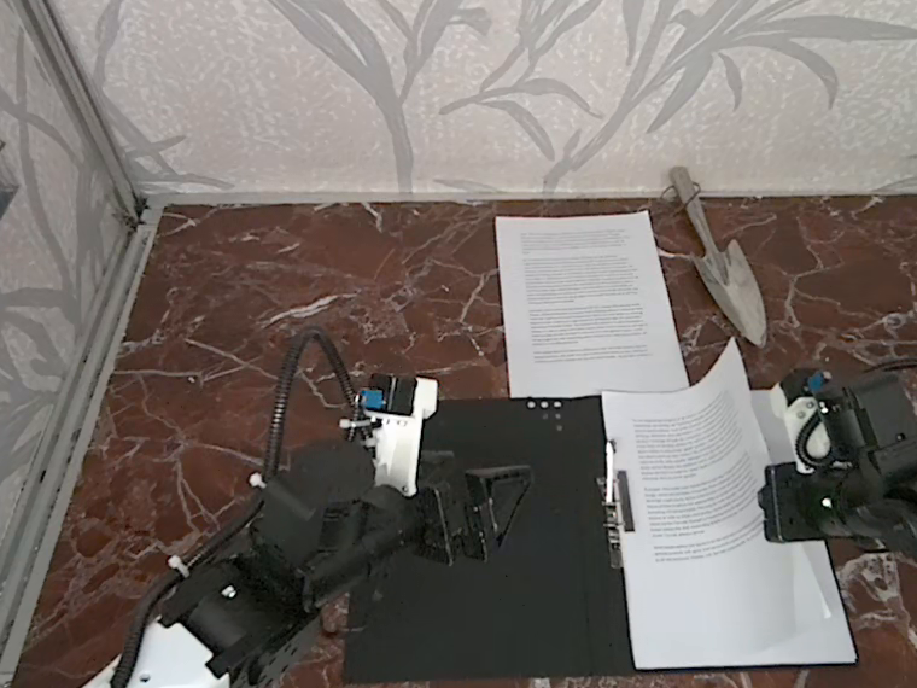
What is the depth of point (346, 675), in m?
0.846
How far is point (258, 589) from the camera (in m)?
0.595
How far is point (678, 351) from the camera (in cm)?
108.4
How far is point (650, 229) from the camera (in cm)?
120.8
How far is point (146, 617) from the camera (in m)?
0.556
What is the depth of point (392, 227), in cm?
121.0
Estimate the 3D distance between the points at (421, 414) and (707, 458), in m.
0.400
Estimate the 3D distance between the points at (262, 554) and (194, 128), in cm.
73.9
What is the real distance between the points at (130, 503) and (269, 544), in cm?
43.4
